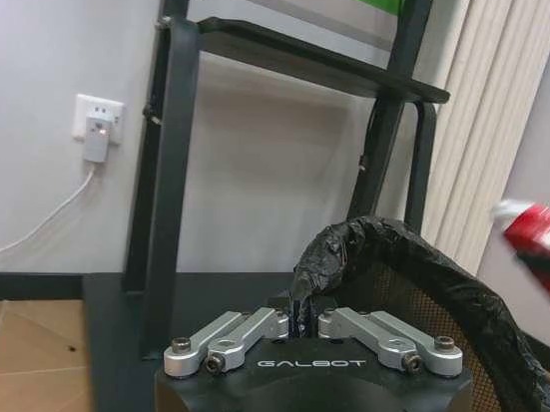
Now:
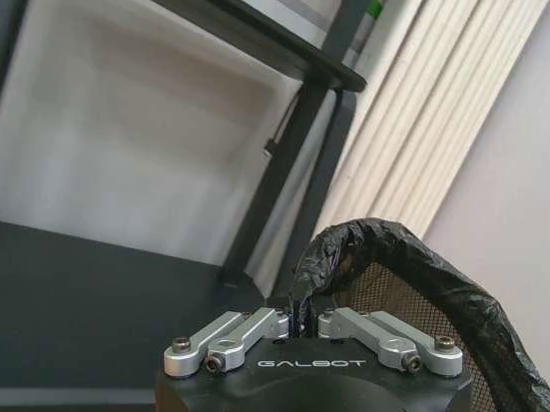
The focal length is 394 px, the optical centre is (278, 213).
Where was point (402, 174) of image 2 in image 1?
[473, 158]
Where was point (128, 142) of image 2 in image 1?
[238, 183]
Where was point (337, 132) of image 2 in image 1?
[426, 139]
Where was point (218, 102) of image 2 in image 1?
[304, 132]
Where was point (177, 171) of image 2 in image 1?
[279, 198]
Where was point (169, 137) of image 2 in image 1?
[269, 171]
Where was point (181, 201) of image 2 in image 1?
[285, 223]
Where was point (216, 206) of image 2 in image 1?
[314, 221]
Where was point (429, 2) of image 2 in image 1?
[475, 5]
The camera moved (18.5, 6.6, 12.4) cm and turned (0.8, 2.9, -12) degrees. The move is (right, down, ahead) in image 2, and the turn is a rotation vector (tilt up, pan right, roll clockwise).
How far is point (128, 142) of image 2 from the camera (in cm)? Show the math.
Match in image 1: (238, 183)
Lens distortion: small
Without the rotation = (238, 183) rotated by (-0.8, -2.9, 12) degrees = (225, 179)
Disparity in x = 225 − 128 = 97 px
Pixels from centre = 225 − 278 = -53 px
Depth = (focal length × move right − pixels from centre × move ahead) / disparity = (394 × 18.5 − (-53) × 12.4) / 97 = (7289 − (-657.2)) / 97 = 7946.2 / 97 = 81.9 cm
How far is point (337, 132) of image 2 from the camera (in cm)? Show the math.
Match in image 1: (426, 139)
Lens distortion: small
Without the rotation = (426, 139) rotated by (-0.8, -2.9, 12) degrees = (415, 176)
Disparity in x = 415 − 337 = 78 px
Pixels from centre = 415 − 278 = 137 px
Depth = (focal length × move right − pixels from centre × move ahead) / disparity = (394 × 18.5 − 137 × 12.4) / 78 = (7289 − 1698.8) / 78 = 5590.2 / 78 = 71.7 cm
